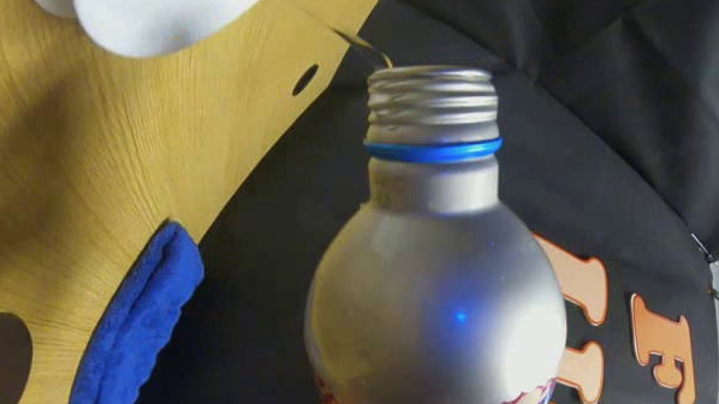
Q1. farther from camera: the spot at pixel column 706, row 384 or the spot at pixel column 672, row 24?
A1. The spot at pixel column 706, row 384

Q2. For the spot at pixel column 242, row 231 and the spot at pixel column 682, row 326, which is farther from the camera?
A2. The spot at pixel column 682, row 326

Q3. How far off is the spot at pixel column 672, row 24 from the spot at pixel column 242, row 231? Roughly is fine.
A3. ~36 inches

